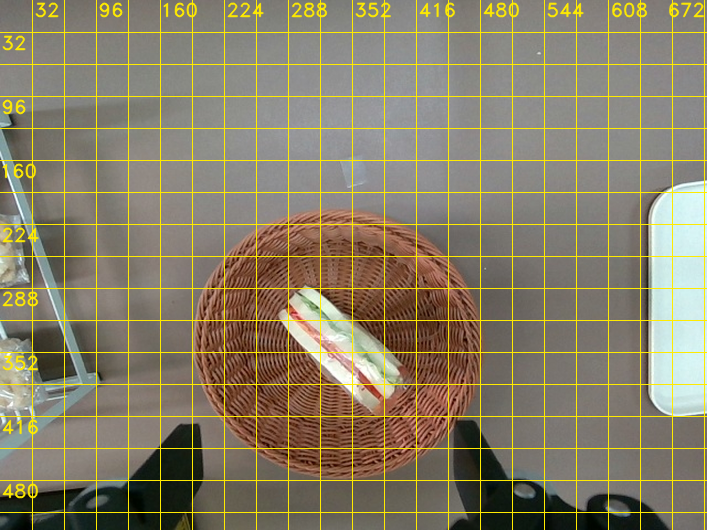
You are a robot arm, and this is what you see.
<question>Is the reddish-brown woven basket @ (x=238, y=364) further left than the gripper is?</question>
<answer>yes</answer>
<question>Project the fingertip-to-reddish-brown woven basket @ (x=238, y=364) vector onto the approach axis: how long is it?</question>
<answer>around 12.1 inches</answer>
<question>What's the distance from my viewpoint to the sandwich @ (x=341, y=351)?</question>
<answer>around 15.7 inches</answer>
